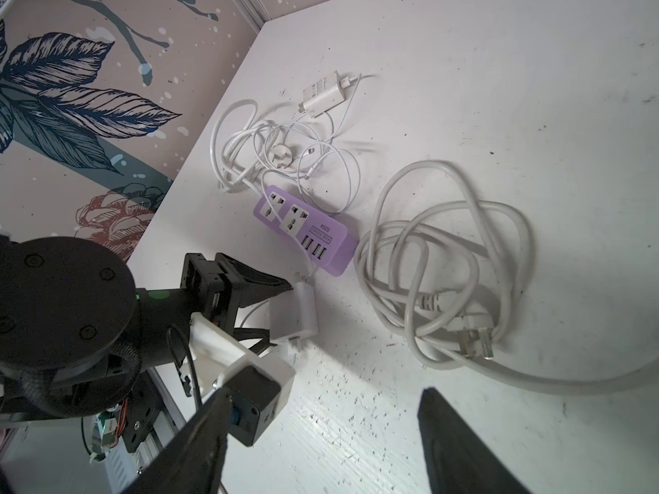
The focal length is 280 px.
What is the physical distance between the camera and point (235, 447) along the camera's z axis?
302 mm

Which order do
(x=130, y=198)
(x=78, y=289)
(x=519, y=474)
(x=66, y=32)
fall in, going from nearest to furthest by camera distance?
1. (x=78, y=289)
2. (x=519, y=474)
3. (x=66, y=32)
4. (x=130, y=198)

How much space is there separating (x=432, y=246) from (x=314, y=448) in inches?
8.18

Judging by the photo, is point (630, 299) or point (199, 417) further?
point (630, 299)

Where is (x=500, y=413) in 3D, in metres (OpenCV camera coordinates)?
(0.122, 0.111, 0.200)

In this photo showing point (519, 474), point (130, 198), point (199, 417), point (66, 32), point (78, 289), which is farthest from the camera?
point (130, 198)

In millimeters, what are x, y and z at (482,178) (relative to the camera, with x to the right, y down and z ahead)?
(146, -62, 266)

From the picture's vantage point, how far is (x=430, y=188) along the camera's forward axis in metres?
0.291

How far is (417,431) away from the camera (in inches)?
8.77

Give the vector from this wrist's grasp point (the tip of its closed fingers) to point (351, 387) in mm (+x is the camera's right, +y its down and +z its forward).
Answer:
(23, 74, 166)

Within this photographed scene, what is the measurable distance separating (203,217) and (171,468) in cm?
49.8

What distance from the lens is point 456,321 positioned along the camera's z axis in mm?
207

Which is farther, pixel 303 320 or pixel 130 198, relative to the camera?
pixel 130 198

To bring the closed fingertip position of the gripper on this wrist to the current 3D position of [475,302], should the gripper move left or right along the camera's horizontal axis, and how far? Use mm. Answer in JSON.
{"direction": "right", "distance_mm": 112}

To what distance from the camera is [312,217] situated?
0.321 meters

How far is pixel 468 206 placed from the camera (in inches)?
10.29

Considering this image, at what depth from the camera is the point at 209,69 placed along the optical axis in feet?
2.249

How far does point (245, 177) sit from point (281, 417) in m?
0.330

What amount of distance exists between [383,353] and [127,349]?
0.200m

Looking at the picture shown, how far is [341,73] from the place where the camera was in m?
0.447

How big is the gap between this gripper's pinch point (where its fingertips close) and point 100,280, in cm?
12.6

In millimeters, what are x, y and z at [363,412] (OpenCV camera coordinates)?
(30, 137, 248)

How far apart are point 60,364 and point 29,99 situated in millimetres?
633

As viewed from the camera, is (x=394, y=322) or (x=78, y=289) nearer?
(x=78, y=289)

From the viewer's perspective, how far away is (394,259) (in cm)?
27.4

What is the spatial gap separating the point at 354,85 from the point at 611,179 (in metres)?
0.326

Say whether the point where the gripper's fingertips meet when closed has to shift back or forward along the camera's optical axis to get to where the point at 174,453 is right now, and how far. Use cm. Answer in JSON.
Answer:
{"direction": "back", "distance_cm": 2.9}
